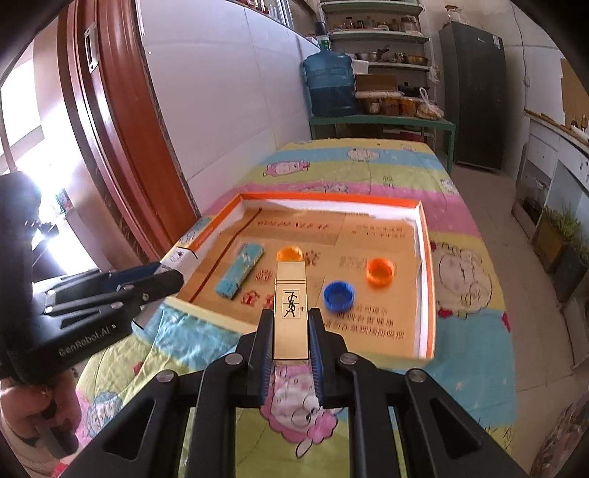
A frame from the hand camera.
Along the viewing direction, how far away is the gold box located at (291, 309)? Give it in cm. approximately 11.5 centimeters
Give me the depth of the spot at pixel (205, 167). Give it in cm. approximately 42.7 centimeters
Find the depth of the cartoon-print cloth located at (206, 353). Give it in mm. approximately 204 millimeters
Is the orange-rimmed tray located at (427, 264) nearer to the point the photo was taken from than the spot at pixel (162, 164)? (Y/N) Y
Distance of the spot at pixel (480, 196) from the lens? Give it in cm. approximately 120.2 centimeters
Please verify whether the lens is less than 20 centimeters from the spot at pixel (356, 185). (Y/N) N
